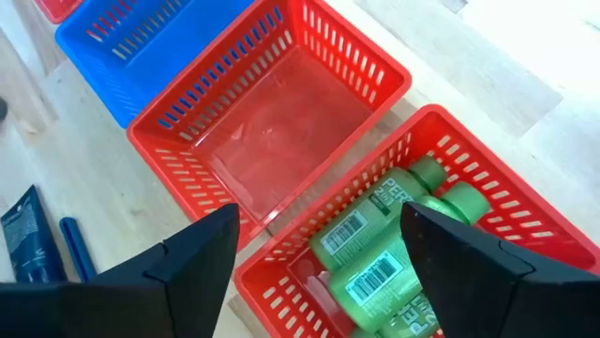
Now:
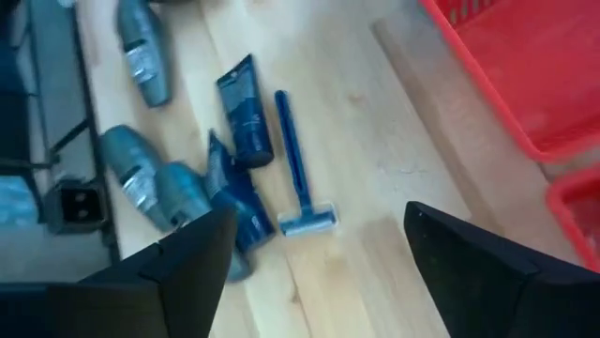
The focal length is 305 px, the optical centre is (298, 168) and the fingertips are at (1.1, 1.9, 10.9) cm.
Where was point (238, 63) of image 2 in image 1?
[22, 196]
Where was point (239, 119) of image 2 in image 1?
[19, 260]
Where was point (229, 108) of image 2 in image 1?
[11, 248]
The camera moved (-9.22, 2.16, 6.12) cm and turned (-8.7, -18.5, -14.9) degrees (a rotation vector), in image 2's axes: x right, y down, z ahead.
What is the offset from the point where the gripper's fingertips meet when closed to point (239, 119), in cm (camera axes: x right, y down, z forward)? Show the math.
In image 1: (19, 260)
Lens distortion: small
With the camera's turn undone = (19, 260) rotated by (8.7, 18.5, 14.9) degrees = (159, 151)
Parallax in x = 159 − 239 = -80 px
Pixels from centre = 159 − 298 = -139 px
Depth = (focal length × move right − pixels from centre × move ahead) ÷ parallax = (305 × (-9.22) − (-139) × 6.12) ÷ (-80) = (-2812.1 − (-850.68)) ÷ (-80) = -1961.42 ÷ (-80) = 24.5 cm
Right of the camera = (x − centre x) × depth ÷ focal length = (239 − 298) × 24.5 ÷ 305 = -4.7 cm
Down from the camera = (y − centre y) × depth ÷ focal length = (119 − 168) × 24.5 ÷ 305 = -3.9 cm
From the fingertips = (right, down, depth) − fingertips = (-4.7, -3.9, 24.5) − (1.1, 1.9, 10.9) = (-5.8, -5.8, 13.6) cm
Between the fingers? no
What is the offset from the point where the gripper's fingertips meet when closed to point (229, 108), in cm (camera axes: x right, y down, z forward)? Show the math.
In image 1: (11, 248)
Lens distortion: small
With the camera's turn undone = (11, 248) rotated by (8.7, 18.5, 14.9) degrees = (156, 140)
Parallax in x = 156 − 229 = -73 px
Pixels from centre = 156 − 298 = -142 px
Depth = (focal length × move right − pixels from centre × move ahead) ÷ parallax = (305 × (-9.22) − (-142) × 6.12) ÷ (-73) = (-2812.1 − (-869.04)) ÷ (-73) = -1943.06 ÷ (-73) = 26.6 cm
Right of the camera = (x − centre x) × depth ÷ focal length = (229 − 298) × 26.6 ÷ 305 = -6.0 cm
Down from the camera = (y − centre y) × depth ÷ focal length = (108 − 168) × 26.6 ÷ 305 = -5.2 cm
From the fingertips = (right, down, depth) − fingertips = (-6.0, -5.2, 26.6) − (1.1, 1.9, 10.9) = (-7.1, -7.1, 15.7) cm
Between the fingers? no
